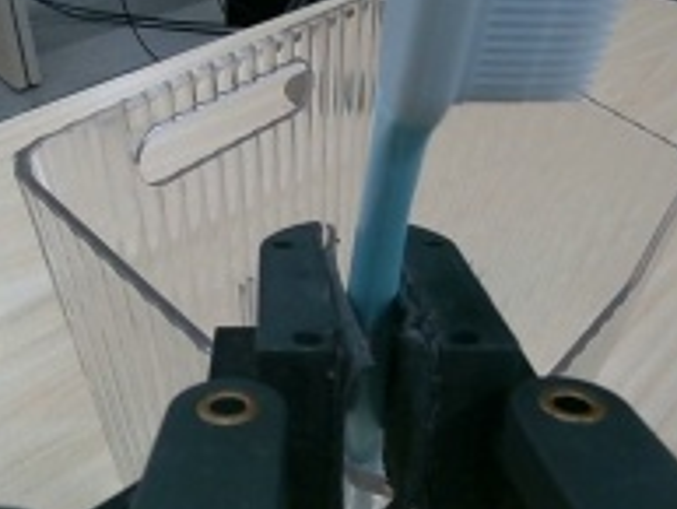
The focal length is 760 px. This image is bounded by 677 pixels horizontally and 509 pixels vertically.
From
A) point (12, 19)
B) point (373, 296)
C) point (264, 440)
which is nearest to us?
point (264, 440)

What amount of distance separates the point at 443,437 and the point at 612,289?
113mm

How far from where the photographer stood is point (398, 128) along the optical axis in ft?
0.263

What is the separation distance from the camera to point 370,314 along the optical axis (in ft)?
0.300

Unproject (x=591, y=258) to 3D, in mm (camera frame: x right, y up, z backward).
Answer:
(59, -1, -182)

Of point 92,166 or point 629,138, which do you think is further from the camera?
point 629,138

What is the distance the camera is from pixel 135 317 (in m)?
0.122

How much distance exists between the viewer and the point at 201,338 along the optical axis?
92 mm

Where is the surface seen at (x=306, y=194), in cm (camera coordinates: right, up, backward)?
(-0.9, 1.6, -20.1)

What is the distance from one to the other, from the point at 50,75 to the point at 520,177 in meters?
1.499

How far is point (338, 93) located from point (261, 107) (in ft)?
0.088

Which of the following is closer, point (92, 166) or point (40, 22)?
point (92, 166)

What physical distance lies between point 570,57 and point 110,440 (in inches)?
5.39

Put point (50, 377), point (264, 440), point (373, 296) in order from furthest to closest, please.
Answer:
point (50, 377) → point (373, 296) → point (264, 440)

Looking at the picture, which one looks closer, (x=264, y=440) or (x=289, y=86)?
(x=264, y=440)

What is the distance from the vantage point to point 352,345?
0.281 ft

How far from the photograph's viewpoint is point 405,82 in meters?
0.078

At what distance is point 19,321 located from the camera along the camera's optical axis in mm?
250

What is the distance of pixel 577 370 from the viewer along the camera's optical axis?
0.491 ft

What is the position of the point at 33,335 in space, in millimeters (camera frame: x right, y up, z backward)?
(-101, -27, -246)

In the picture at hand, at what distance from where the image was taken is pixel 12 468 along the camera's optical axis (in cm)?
21.0

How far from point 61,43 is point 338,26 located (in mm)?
1590
